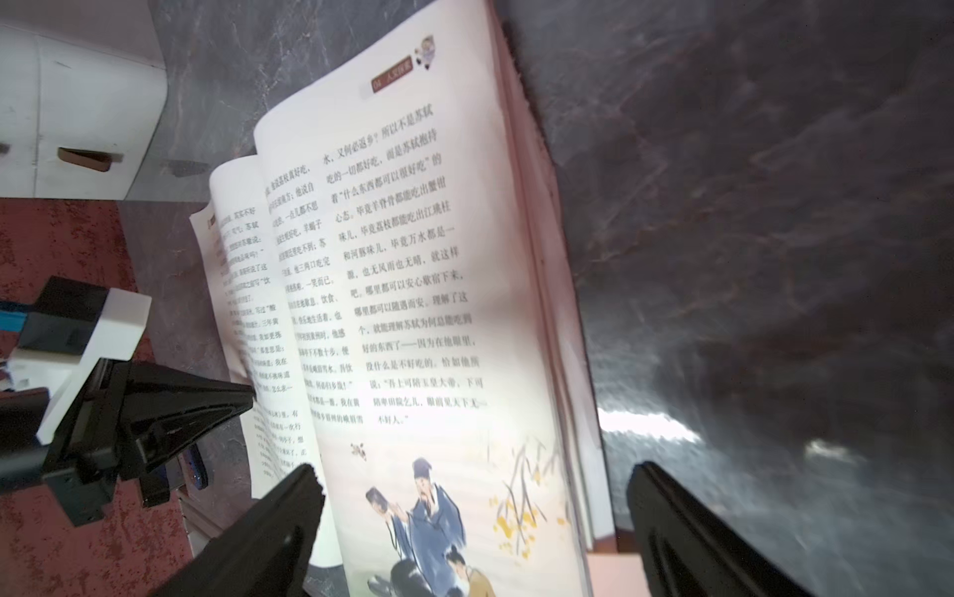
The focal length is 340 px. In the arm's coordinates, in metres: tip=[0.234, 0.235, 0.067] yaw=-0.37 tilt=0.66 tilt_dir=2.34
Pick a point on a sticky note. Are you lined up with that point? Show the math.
Sticky note: pixel (613, 574)
Spot straight below the gripper: (545, 406)
Offset right in the picture ≈ 0.031 m
Offset up in the picture ≈ -0.060 m
Picture right, in the arm's axes = (cos(yaw), sin(yaw)) = (cos(-0.37), sin(-0.37)) = (0.932, -0.362)
Picture up, in the arm's axes = (-sin(yaw), cos(yaw)) = (0.362, 0.932)
Move = offset right × picture right + offset up × picture up = 0.031 × (0.932, -0.362) + (-0.060) × (0.362, 0.932) = (0.007, -0.067) m
Target = tip + move = (0.234, 0.235) + (0.007, -0.067) = (0.241, 0.168) m
Length of the move = √(0.007² + (-0.067)²) = 0.067 m
Lined up (within 0.02 m)? 0.067 ≥ 0.02, so no
